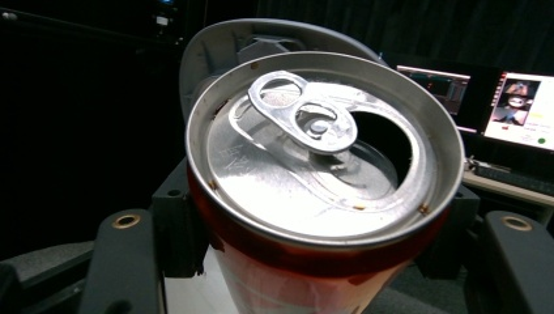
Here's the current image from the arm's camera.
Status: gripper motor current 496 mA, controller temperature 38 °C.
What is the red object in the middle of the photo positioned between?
The gripper's two dark jaws
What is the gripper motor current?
The gripper motor current is 496 mA.
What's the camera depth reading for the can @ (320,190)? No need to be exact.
7 centimetres.
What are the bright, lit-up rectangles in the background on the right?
Computer screens
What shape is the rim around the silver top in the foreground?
Round
